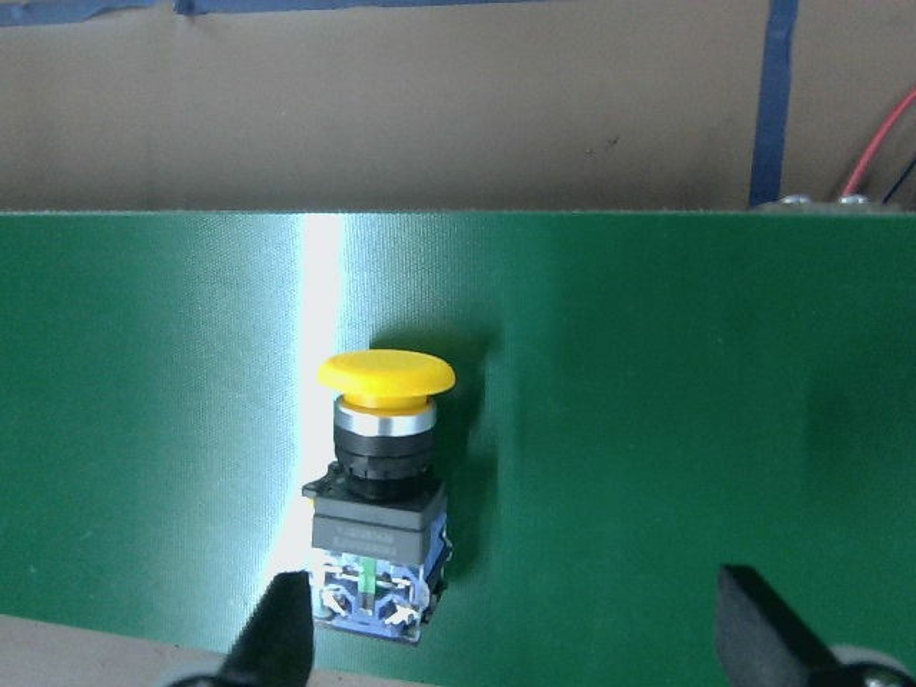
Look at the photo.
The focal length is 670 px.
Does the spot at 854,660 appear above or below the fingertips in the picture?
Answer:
The spot at 854,660 appears below the fingertips in the picture.
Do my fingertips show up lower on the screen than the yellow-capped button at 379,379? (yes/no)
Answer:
Yes.
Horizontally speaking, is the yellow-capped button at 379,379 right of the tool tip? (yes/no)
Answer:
no
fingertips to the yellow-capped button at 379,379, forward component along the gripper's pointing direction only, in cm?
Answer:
Around 2 centimetres forward.
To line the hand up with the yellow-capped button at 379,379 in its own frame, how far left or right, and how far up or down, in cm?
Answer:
Move the gripper 3 centimetres left and 5 centimetres up.
